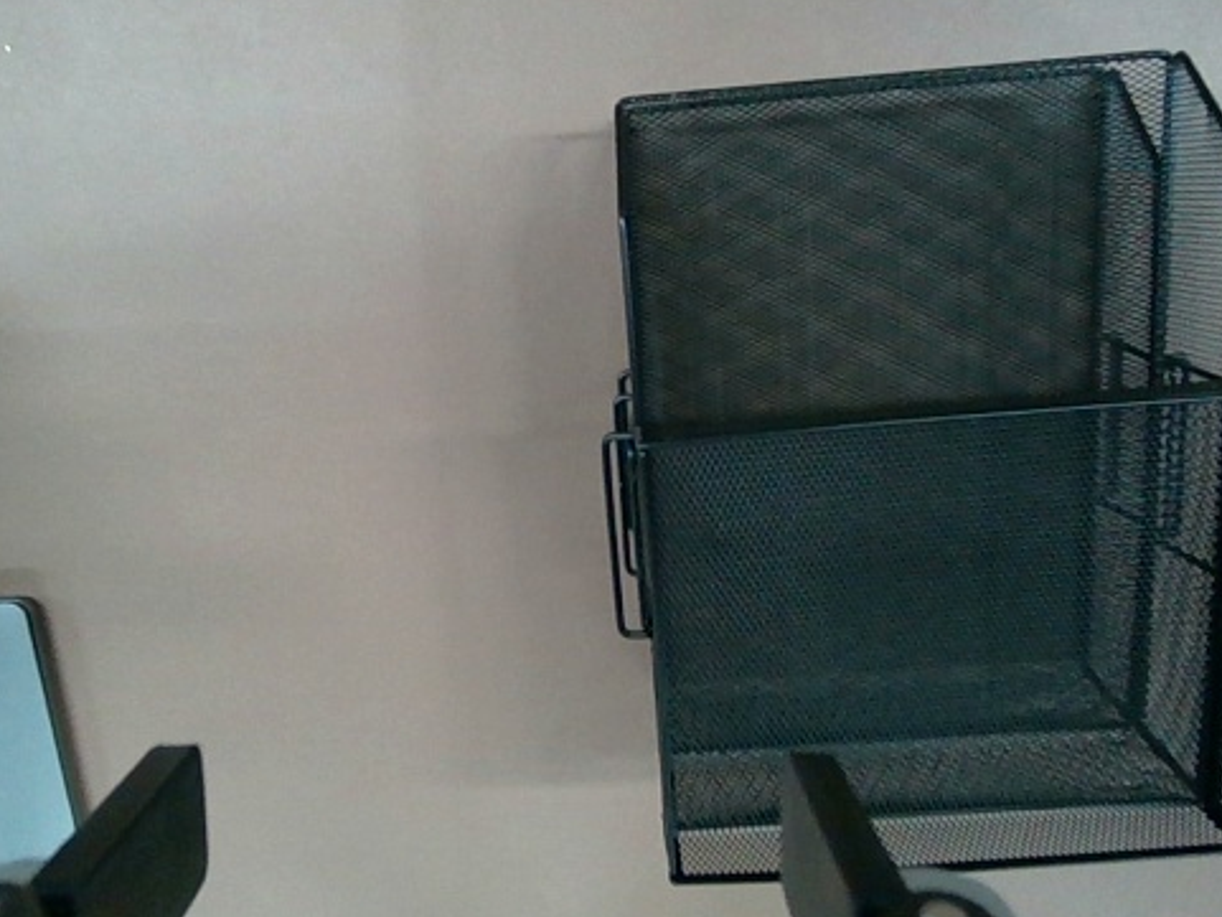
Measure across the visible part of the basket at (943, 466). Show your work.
True span ≈ 36.8 cm
Opposite edges: (922, 75), (973, 866)
Apparent span = √((973 - 922)² + (866 - 75)²) = 793 px
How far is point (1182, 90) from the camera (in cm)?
41.3
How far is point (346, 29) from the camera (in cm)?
49.6
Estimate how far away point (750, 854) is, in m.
0.439
